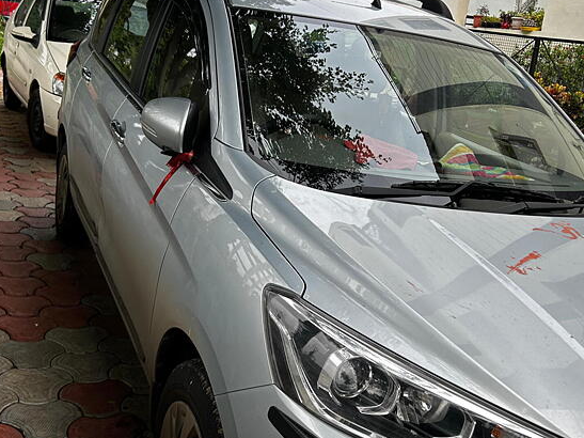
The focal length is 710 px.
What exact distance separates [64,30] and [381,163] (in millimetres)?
5890

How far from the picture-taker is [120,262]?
2.86 metres

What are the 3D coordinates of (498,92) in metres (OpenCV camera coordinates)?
(0.89, -0.55, 3.11)

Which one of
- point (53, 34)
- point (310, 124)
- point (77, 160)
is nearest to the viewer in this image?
point (310, 124)

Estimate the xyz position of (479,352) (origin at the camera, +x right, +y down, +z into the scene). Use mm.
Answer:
(425, 301, 1619)

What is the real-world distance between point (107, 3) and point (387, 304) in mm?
3346

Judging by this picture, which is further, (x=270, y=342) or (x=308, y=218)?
(x=308, y=218)

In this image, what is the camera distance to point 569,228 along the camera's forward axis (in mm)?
2345

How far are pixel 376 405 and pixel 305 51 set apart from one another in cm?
157

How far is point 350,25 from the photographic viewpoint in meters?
2.89

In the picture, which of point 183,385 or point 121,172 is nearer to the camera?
point 183,385

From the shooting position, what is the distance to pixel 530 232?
2.23m

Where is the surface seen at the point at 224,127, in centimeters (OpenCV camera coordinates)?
(-22, -30, 236)

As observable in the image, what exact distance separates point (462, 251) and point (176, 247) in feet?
2.87

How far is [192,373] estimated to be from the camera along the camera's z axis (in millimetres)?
2001

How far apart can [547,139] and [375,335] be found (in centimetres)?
171

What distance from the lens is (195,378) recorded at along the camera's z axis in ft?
6.48

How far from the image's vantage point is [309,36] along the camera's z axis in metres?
2.78

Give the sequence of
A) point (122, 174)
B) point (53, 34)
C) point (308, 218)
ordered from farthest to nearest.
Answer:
point (53, 34) → point (122, 174) → point (308, 218)

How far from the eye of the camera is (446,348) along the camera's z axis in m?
1.61

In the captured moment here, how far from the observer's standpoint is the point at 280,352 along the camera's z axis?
1.66 meters

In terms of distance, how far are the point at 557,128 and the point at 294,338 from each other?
6.42 ft

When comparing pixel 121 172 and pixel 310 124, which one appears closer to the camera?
pixel 310 124
